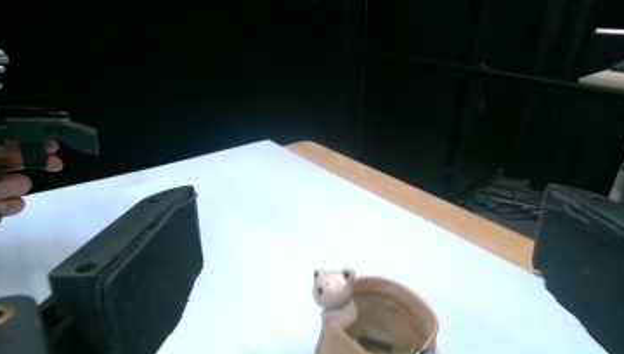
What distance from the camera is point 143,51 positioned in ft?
4.026

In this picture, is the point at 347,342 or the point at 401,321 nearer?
the point at 347,342

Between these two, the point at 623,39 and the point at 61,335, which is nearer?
the point at 61,335

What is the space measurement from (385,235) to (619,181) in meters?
1.377

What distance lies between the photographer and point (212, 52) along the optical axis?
136.9 cm

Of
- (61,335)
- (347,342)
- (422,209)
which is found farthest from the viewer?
(422,209)

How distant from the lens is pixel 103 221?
508 mm

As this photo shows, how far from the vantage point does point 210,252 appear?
449 mm

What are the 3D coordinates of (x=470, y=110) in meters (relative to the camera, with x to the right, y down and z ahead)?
(0.691, -0.290, 1.601)

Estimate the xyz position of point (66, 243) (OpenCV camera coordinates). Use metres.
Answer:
(-0.292, 0.080, 0.463)

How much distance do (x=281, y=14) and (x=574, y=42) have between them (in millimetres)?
1345

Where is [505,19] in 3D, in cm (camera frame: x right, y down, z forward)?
(82.3, -66.8, 155.1)

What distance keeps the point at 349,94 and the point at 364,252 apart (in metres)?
1.292

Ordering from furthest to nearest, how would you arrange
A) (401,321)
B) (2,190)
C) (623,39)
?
(623,39)
(2,190)
(401,321)

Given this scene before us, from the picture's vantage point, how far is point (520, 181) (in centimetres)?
215.2

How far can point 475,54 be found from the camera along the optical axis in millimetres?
1476

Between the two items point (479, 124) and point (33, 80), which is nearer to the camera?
point (33, 80)

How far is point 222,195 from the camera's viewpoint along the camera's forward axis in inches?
22.72

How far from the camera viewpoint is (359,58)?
1.600 m

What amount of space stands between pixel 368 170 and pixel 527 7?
152.8cm

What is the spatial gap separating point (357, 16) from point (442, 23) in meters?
0.343

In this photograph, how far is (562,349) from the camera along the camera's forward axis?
1.037 ft

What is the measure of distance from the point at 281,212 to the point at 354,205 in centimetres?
10.6
